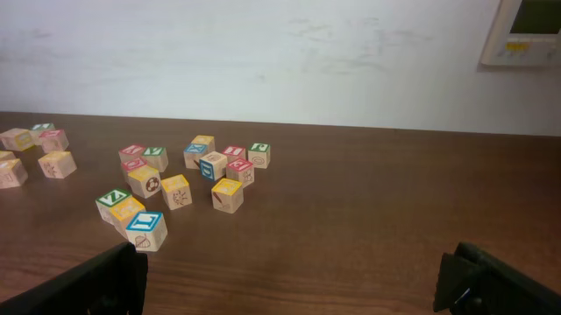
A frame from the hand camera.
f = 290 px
- Determine the physical width of the blue-faced cube near (146, 230). (Unit: cm)
- about 4.2 cm
